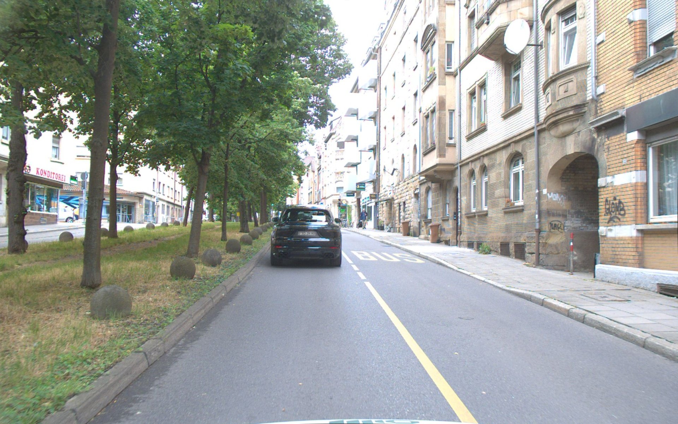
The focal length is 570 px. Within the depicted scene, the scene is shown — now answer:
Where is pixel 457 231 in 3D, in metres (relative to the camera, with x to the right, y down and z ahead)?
(5.23, 1.03, 26.40)

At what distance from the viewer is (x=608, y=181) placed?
515 inches

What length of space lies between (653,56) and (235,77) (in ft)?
27.9

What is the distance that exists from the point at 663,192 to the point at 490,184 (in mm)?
9539

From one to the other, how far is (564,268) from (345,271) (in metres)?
6.38

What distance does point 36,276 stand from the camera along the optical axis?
429 inches

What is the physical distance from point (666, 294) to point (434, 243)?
17.2m

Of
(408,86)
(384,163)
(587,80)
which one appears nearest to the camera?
(587,80)

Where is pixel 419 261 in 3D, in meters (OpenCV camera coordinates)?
(2.50, 1.68, 18.95)

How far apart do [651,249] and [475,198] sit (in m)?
12.4

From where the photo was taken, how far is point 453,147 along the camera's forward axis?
25954mm

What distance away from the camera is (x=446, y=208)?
2825 cm

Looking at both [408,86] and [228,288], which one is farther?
[408,86]

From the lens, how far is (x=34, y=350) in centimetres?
524

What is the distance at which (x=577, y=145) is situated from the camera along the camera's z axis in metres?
14.7

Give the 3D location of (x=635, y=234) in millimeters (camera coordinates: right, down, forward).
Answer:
(6127, 510, 12011)

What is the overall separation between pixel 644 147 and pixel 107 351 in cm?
1097

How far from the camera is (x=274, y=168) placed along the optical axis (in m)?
32.2

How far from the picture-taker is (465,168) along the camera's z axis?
24.5m

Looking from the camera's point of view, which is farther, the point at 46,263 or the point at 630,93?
the point at 46,263

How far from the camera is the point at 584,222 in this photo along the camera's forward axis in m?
16.4

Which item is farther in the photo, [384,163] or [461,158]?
[384,163]

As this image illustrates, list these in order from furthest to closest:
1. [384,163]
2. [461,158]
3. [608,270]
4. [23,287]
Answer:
[384,163] → [461,158] → [608,270] → [23,287]
